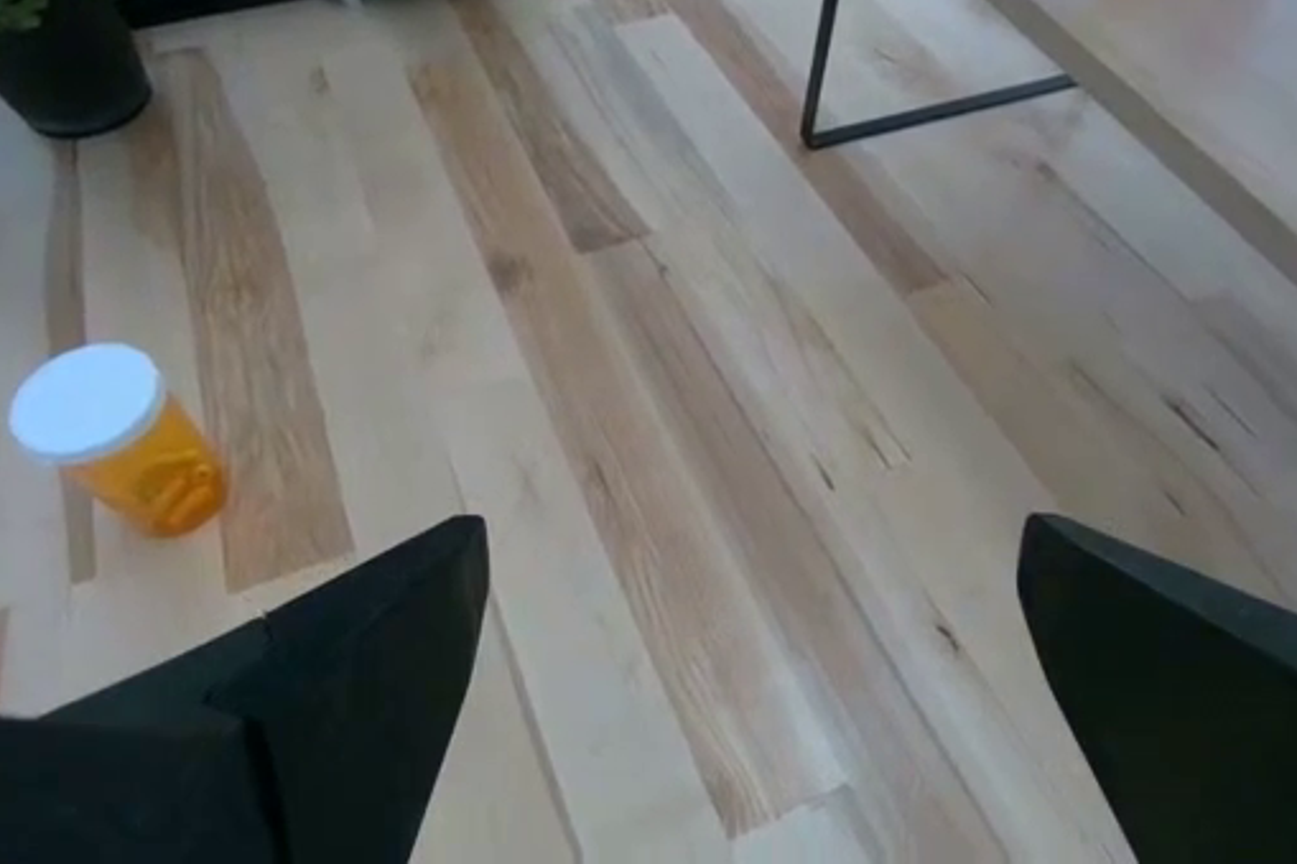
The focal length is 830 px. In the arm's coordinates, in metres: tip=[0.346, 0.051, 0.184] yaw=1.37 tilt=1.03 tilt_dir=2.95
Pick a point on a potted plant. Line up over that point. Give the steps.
Potted plant: pixel (16, 1)
Where the gripper would land: (719, 843)
Gap right in the picture ≈ -0.293 m
Gap up in the picture ≈ 0.298 m
Picture right, in the arm's axes = (cos(yaw), sin(yaw)) = (cos(1.37), sin(1.37)) = (0.199, 0.980)
Picture up, in the arm's axes = (-sin(yaw), cos(yaw)) = (-0.980, 0.199)
Move = gap right × picture right + gap up × picture up = -0.293 × (0.199, 0.980) + 0.298 × (-0.980, 0.199) = (-0.350, -0.228) m
Goal = tip + move = (0.346, 0.051) + (-0.350, -0.228) = (-0.004, -0.177) m
Length of the move = √((-0.350)² + (-0.228)²) = 0.418 m
Already lined up (within 0.02 m)? 0.418 ≥ 0.02, so no
